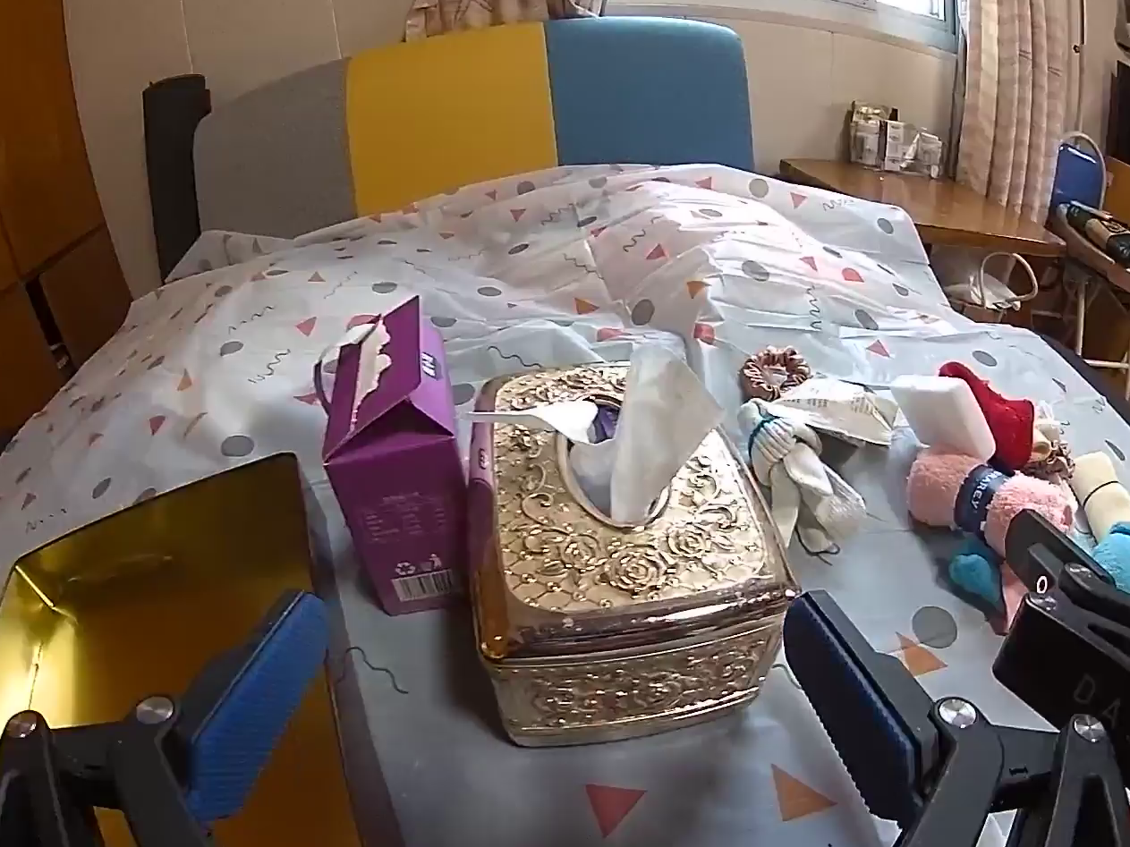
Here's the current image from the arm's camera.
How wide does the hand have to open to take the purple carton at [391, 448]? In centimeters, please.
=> 5.7 cm
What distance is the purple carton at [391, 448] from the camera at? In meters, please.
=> 0.223 m, roughly.
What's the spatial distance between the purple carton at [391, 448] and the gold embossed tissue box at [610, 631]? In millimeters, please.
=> The distance is about 116 mm.
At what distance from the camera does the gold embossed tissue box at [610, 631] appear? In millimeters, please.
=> That's 172 mm.
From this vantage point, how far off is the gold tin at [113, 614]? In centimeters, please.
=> Roughly 28.1 cm from the viewpoint.
